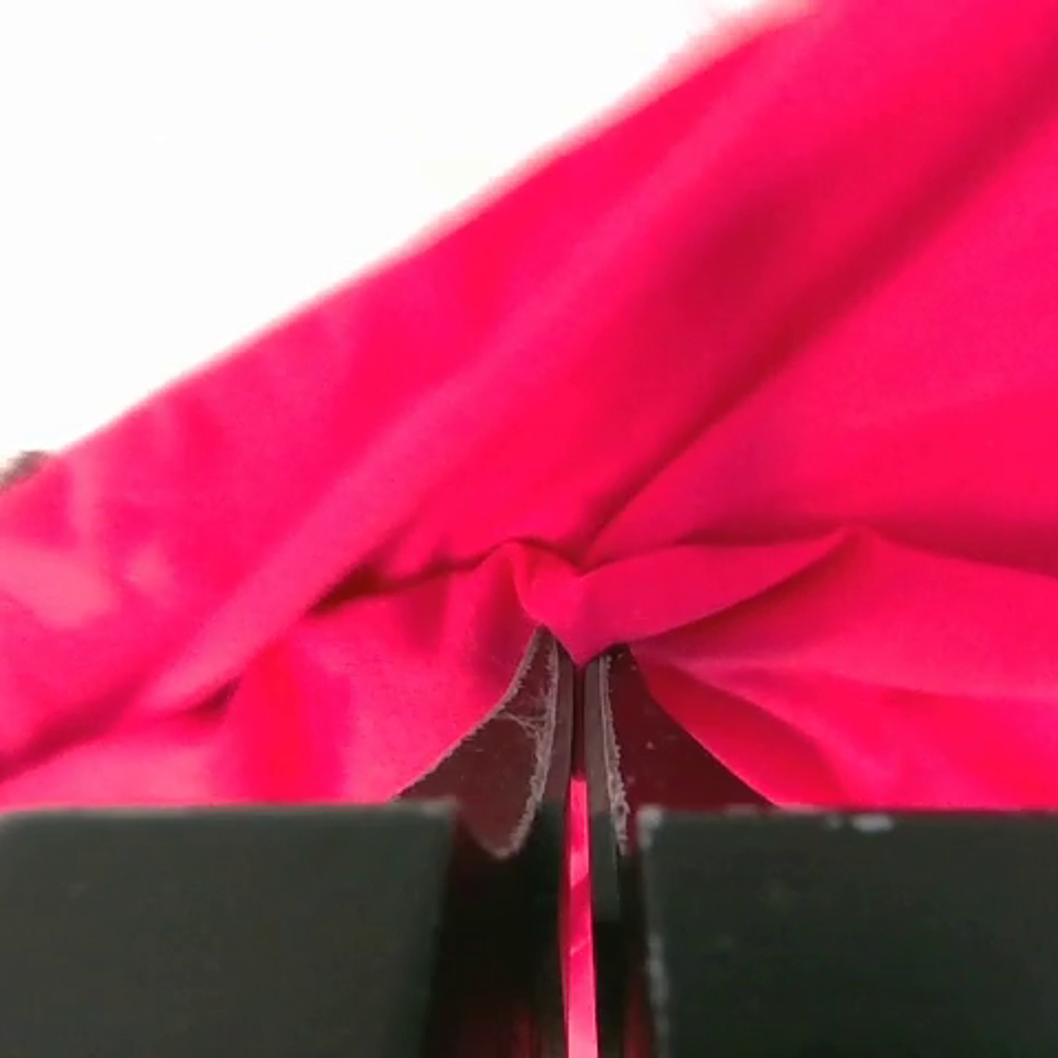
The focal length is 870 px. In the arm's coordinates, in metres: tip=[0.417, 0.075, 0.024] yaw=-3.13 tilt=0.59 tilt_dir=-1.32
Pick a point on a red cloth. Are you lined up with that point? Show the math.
Red cloth: at (865, 386)
Where the gripper would land: (593, 622)
Offset right in the image ≈ 0.045 m
Offset up in the image ≈ 0.044 m
Image right, in the arm's axes = (cos(yaw), sin(yaw)) = (cos(-3.13), sin(-3.13)) = (-1.000, -0.012)
Image up, in the arm's axes = (-sin(yaw), cos(yaw)) = (0.012, -1.000)
Move = offset right × image right + offset up × image up = 0.045 × (-1.000, -0.012) + 0.044 × (0.012, -1.000) = (-0.044, -0.045) m
Goal = tip + move = (0.417, 0.075) + (-0.044, -0.045) = (0.373, 0.030) m
Distance to move = √((-0.044)² + (-0.045)²) = 0.063 m
Lined up (within 0.02 m)? 0.063 ≥ 0.02, so no
